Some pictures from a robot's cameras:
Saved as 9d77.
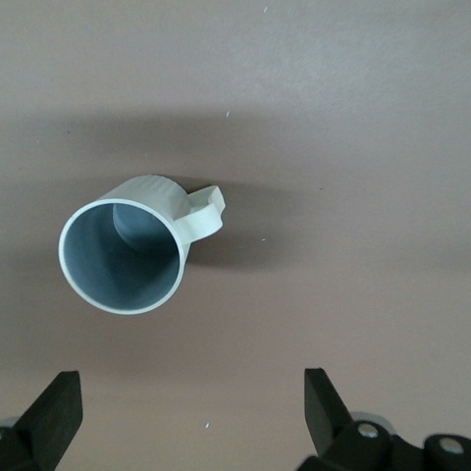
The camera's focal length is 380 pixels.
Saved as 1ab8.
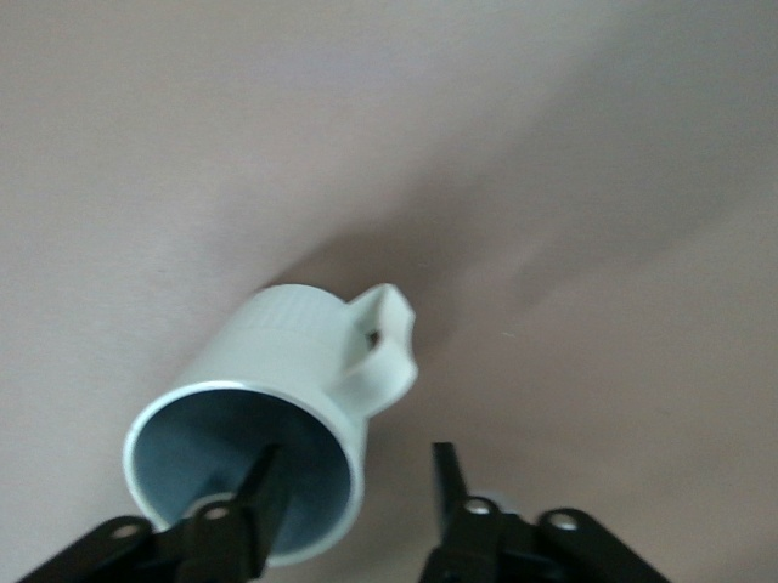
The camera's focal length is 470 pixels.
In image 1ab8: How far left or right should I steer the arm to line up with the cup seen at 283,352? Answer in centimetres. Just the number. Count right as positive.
-2.5
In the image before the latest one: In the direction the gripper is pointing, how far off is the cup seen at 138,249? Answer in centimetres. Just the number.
19.3
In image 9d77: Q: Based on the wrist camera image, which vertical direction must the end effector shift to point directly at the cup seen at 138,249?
up
